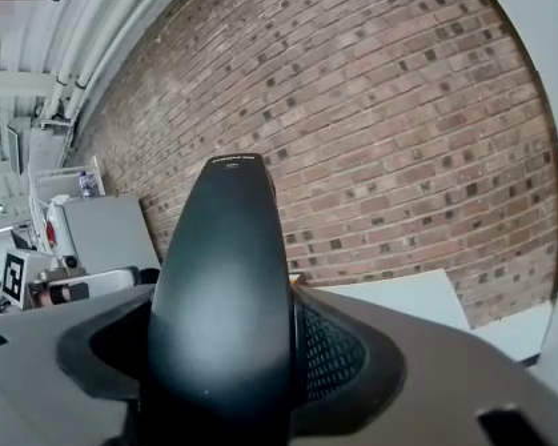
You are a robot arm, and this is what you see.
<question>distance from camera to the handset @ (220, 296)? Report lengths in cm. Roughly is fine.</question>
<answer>Estimated at 9 centimeters.</answer>
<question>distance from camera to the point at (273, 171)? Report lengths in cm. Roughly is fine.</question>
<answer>Estimated at 83 centimeters.</answer>
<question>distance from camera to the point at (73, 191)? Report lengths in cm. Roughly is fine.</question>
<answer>Estimated at 136 centimeters.</answer>
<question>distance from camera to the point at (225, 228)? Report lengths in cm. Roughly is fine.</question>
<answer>Estimated at 10 centimeters.</answer>
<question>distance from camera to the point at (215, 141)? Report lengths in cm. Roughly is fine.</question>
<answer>Estimated at 89 centimeters.</answer>
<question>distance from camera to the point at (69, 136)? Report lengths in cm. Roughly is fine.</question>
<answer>Estimated at 133 centimeters.</answer>
